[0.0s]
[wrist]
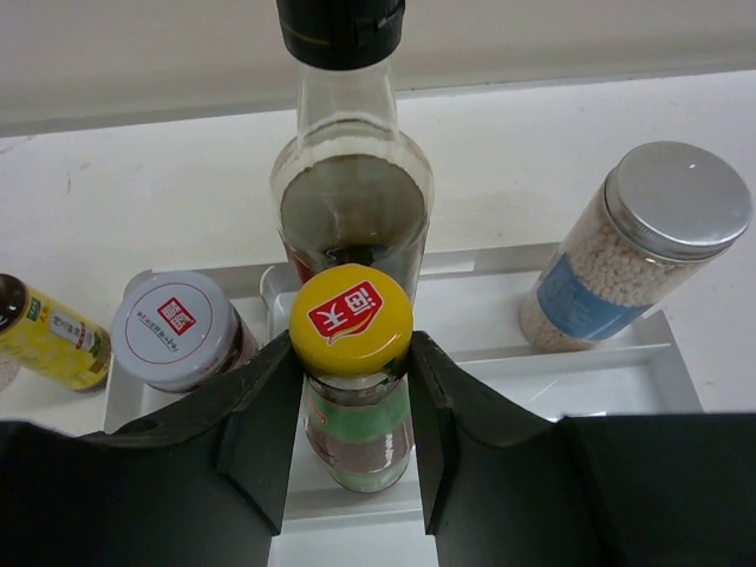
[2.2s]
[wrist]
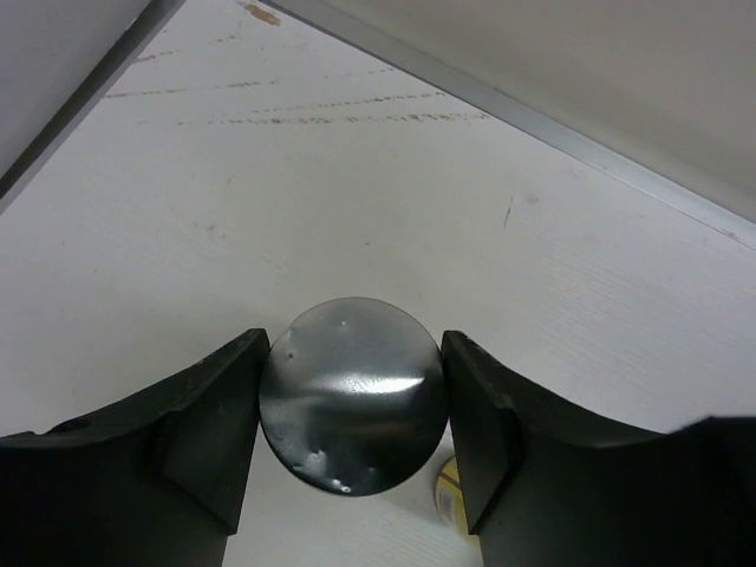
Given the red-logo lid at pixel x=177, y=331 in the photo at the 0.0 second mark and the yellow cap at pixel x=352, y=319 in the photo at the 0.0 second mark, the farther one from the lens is the red-logo lid.
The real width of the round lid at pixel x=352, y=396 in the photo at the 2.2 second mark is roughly 2.2 inches.
